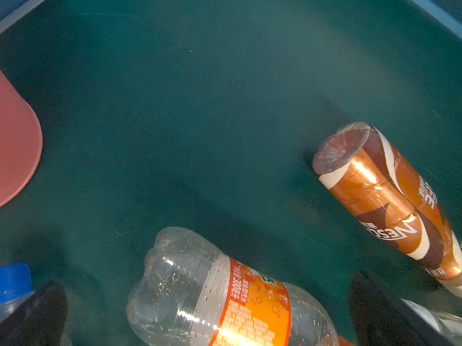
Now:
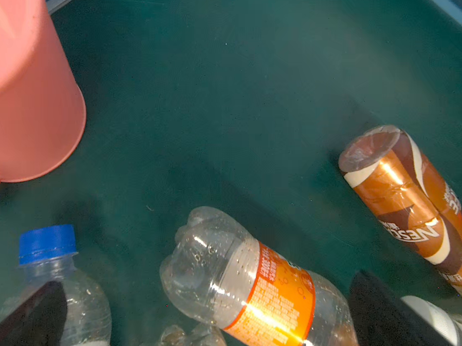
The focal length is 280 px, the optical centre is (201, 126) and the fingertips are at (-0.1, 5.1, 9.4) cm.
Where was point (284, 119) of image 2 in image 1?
[255, 124]
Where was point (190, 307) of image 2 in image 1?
[159, 340]
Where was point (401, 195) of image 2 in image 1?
[376, 193]
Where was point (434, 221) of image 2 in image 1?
[411, 217]
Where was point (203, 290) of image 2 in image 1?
[170, 321]
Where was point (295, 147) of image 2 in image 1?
[268, 152]
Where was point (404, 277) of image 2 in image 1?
[389, 276]
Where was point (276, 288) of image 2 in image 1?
[249, 309]
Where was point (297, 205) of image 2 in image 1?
[274, 213]
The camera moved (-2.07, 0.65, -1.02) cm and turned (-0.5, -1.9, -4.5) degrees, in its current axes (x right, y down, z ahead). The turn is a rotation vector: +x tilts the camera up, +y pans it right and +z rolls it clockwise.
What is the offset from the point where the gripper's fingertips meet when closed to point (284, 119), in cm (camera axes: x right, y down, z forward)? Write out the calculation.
Match in image 1: (255, 124)
Lens distortion: small
Corrected for the turn = (255, 124) rotated by (0.5, 1.9, 4.5) degrees = (265, 126)
Shift in x = 265 - 284 = -19 px
Pixels from centre = 265 - 201 = 64 px
Depth = (focal length * move right - pixels from centre * move ahead) / shift = (280 * (-2.07) - 64 * (-1.02)) / (-19) = (-579.6 - (-65.28)) / (-19) = -514.32 / (-19) = 27.1 cm
Right of the camera = (x - centre x) * depth / focal length = (284 - 201) * 27.1 / 280 = 8.0 cm
Down from the camera = (y - centre y) * depth / focal length = (119 - 126) * 27.1 / 280 = -0.7 cm
Offset = (right, down, depth) - fingertips = (8.0, -0.7, 27.1) - (-0.1, 5.1, 9.4) = (8.1, -5.8, 17.7) cm
Between the fingers? no
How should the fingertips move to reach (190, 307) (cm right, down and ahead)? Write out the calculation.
Match in image 1: (159, 340)
Lens distortion: small
Corrected for the turn = (159, 340) rotated by (0.5, 1.9, 4.5) degrees = (152, 331)
Shift in x = 152 - 190 = -38 px
Pixels from centre = 152 - 201 = -49 px
Depth = (focal length * move right - pixels from centre * move ahead) / shift = (280 * (-2.07) - (-49) * (-1.02)) / (-38) = (-579.6 - 49.98) / (-38) = -629.58 / (-38) = 16.6 cm
Right of the camera ~ -0.6 cm
Down from the camera ~ 10.0 cm
Offset = (right, down, depth) - fingertips = (-0.6, 10.0, 16.6) - (-0.1, 5.1, 9.4) = (-0.5, 4.9, 7.2) cm
Between the fingers? no
